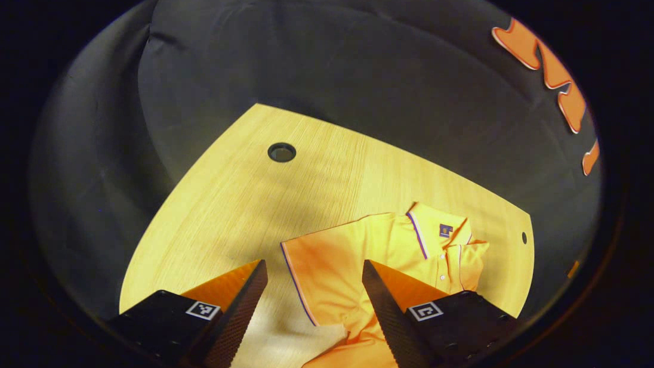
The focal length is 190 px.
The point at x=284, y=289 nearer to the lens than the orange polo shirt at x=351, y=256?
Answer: Yes
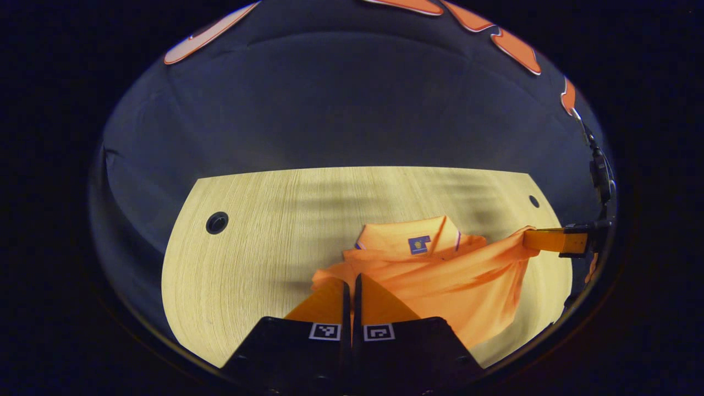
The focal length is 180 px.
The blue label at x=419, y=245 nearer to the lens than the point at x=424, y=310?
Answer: No
